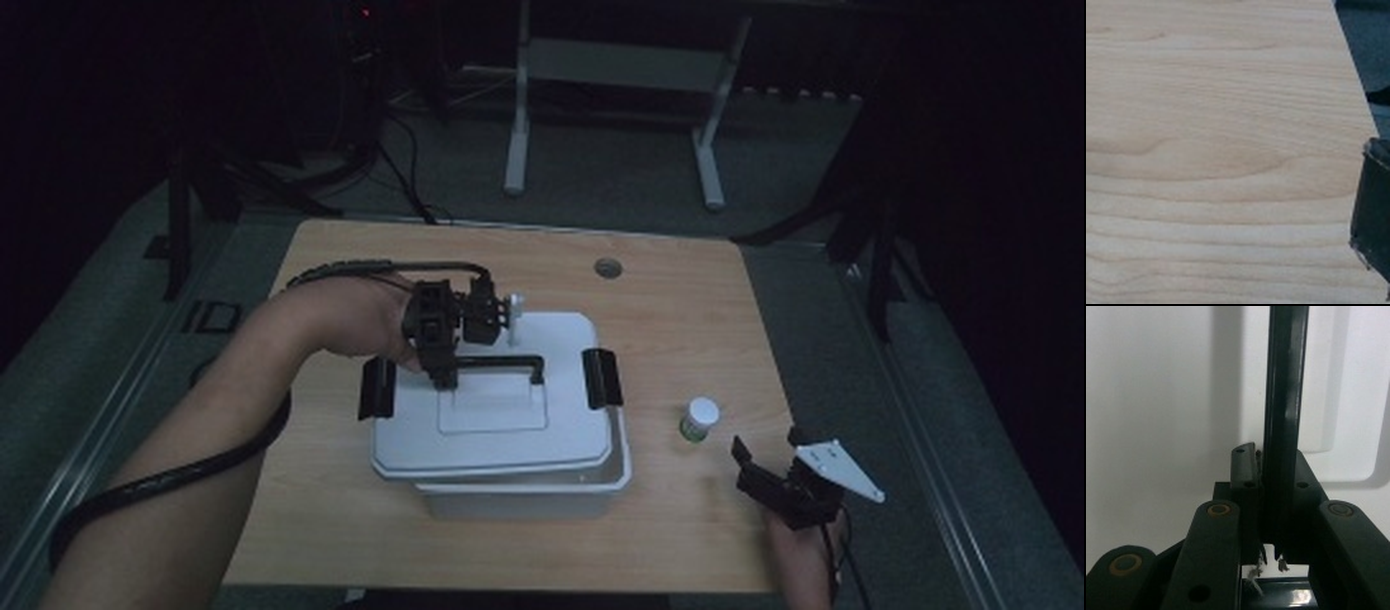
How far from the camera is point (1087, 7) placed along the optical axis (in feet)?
0.938

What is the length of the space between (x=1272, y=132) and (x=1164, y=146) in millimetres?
51

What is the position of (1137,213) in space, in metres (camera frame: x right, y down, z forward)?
(-0.037, 0.023, 0.163)

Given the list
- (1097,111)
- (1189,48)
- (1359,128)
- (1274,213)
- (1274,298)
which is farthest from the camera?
(1189,48)

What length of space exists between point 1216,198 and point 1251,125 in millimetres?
51

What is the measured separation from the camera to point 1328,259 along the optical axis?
0.538 ft

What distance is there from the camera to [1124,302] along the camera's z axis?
13.5 centimetres

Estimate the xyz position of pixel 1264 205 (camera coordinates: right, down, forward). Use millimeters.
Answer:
(9, 20, 177)

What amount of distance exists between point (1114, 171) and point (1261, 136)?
69 millimetres

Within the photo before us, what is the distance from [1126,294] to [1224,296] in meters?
0.030

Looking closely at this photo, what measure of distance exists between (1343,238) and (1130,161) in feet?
0.277

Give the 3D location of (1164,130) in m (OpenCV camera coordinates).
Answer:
(-0.033, -0.010, 0.201)

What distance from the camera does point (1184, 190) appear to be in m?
0.176

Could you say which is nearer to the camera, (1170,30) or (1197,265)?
(1197,265)

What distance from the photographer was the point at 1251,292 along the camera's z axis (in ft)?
0.485

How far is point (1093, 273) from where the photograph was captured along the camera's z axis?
0.141m

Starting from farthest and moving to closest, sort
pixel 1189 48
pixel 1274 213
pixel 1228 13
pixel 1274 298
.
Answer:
pixel 1228 13
pixel 1189 48
pixel 1274 213
pixel 1274 298

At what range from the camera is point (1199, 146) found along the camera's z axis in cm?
19.7

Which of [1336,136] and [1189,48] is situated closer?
[1336,136]

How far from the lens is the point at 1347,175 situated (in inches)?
7.80

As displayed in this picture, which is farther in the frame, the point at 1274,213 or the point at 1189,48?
the point at 1189,48

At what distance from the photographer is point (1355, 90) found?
9.94 inches
